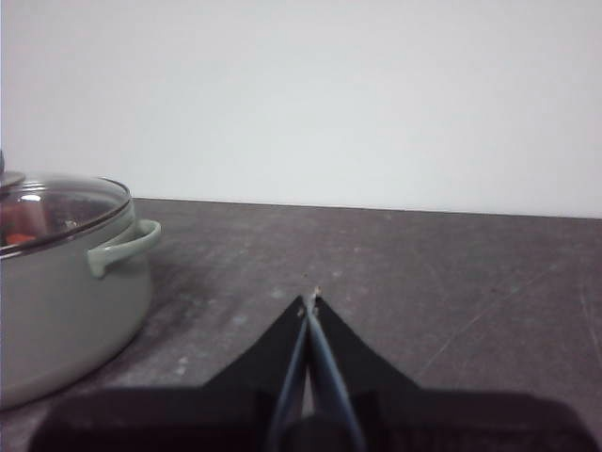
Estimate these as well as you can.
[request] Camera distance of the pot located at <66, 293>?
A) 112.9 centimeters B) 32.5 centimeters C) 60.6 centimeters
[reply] B)
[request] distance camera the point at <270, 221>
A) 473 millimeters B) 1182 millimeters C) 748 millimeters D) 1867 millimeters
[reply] C)
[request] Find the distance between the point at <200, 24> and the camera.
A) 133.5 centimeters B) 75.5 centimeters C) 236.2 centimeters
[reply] B)
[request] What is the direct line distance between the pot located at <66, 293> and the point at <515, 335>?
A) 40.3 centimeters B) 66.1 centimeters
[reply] A)
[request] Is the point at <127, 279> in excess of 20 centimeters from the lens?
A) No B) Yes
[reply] B)
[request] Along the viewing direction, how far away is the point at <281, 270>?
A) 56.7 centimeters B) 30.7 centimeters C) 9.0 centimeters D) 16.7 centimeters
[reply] A)
